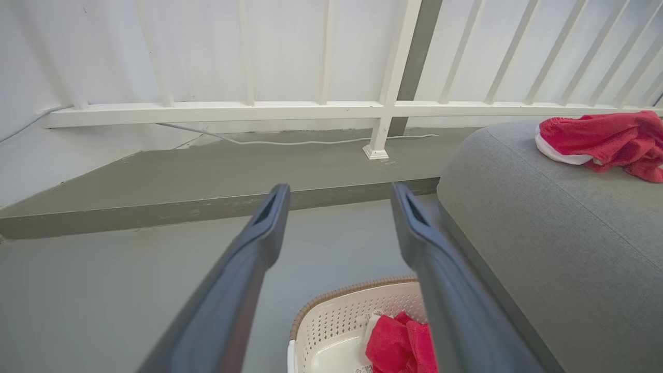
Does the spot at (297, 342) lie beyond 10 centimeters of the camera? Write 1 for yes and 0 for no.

1

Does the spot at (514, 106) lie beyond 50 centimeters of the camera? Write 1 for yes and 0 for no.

1

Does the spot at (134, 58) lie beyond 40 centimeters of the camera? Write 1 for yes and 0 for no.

1

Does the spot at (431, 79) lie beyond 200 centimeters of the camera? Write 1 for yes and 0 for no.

0

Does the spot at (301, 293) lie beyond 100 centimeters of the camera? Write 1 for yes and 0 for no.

0

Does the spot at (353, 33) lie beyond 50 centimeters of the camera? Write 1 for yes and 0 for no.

1

